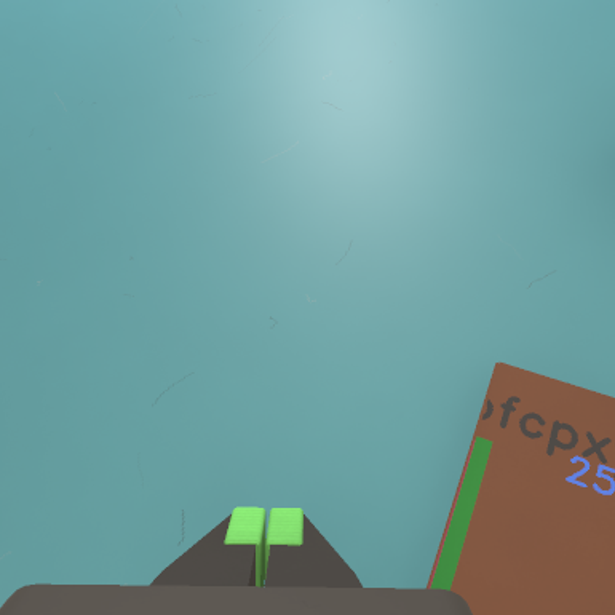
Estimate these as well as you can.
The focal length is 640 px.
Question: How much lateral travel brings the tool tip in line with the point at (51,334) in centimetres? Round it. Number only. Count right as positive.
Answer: -8

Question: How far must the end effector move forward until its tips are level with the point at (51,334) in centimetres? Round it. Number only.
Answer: 7

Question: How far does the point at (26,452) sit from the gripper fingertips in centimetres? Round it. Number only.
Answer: 9

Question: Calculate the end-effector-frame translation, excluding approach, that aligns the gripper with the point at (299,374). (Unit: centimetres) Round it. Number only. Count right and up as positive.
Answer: [1, 3]

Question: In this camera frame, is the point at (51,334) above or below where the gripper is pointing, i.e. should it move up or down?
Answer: up

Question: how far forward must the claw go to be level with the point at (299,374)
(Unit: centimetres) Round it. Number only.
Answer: 5

